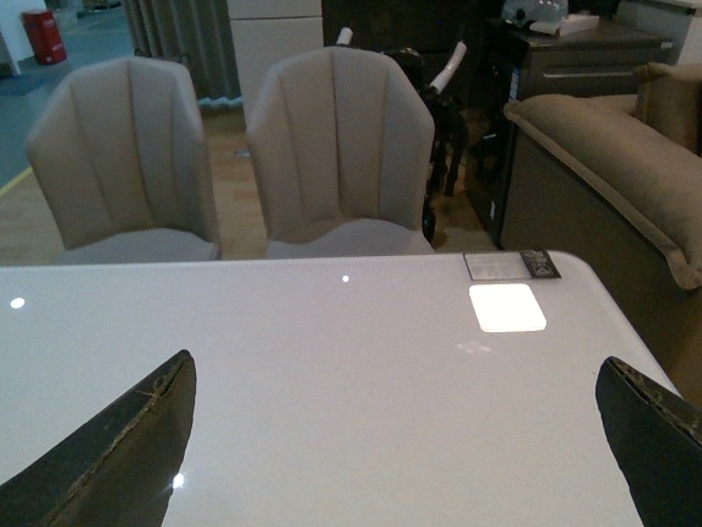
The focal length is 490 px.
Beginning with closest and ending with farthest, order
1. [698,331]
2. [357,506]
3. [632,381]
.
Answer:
[632,381], [357,506], [698,331]

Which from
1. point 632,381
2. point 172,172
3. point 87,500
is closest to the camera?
point 87,500

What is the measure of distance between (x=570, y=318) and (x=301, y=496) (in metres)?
0.432

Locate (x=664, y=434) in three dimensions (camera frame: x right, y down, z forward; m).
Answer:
(0.052, 0.028, 0.080)

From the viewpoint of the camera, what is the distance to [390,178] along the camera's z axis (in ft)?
4.095

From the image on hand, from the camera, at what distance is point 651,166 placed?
3.707 feet

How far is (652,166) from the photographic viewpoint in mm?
1128

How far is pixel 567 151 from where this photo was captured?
143.2cm

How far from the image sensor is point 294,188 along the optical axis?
121.7 cm

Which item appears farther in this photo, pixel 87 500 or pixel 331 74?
pixel 331 74

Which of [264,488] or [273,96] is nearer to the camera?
[264,488]

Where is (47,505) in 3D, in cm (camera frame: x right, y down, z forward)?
(-3.9, 3.1, 6.2)

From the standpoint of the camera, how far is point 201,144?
1190 mm

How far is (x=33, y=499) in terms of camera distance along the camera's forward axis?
6.3 centimetres

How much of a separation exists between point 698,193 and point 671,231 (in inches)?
3.84

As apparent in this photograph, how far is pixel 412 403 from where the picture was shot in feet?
1.803

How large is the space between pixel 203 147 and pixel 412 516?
1.008 m

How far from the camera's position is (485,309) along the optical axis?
68.4 centimetres

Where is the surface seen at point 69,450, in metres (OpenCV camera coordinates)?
(-0.041, 0.027, 0.071)

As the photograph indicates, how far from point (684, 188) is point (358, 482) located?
3.199 feet

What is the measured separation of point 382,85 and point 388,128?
101 millimetres

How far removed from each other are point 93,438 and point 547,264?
0.783m

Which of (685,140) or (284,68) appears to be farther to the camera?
(685,140)
